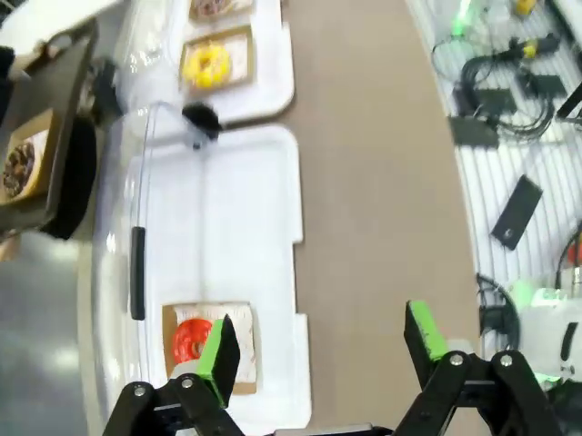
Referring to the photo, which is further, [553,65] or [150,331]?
[553,65]

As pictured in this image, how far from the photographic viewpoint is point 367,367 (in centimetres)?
41.9

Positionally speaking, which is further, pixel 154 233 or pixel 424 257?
pixel 154 233

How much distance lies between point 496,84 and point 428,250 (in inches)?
18.57

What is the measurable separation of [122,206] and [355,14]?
21.00 inches

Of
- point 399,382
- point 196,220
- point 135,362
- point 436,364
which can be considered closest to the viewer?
point 436,364

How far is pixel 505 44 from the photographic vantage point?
604 mm

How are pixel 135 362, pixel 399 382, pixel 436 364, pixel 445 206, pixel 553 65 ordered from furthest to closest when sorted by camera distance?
pixel 553 65
pixel 445 206
pixel 399 382
pixel 135 362
pixel 436 364

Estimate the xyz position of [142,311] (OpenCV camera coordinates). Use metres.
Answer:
(-0.144, 0.086, 0.292)

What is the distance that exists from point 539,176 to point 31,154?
916 mm

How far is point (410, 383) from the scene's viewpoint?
40.2cm

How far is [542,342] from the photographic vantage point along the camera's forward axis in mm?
407

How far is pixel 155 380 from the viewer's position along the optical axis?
46.0cm

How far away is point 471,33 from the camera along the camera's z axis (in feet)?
2.076

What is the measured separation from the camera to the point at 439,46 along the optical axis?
2.134ft

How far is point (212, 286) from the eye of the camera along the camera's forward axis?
0.481m

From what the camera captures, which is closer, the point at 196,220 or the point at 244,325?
the point at 244,325

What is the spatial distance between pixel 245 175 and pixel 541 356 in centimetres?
58.0

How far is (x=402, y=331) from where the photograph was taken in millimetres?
422

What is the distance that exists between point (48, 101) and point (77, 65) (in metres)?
0.075

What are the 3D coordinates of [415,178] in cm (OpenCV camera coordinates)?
(18.5, -6.5, 46.3)

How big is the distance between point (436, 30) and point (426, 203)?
0.509 metres

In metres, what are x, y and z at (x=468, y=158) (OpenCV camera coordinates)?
(0.359, -0.129, 0.590)
